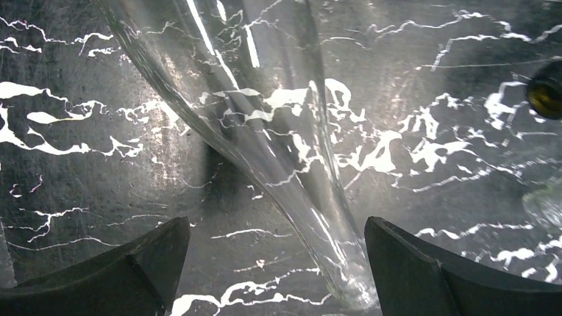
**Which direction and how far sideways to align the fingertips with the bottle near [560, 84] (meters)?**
0.140 meters to the right

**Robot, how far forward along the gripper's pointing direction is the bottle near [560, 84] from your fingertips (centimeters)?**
5.2 centimeters

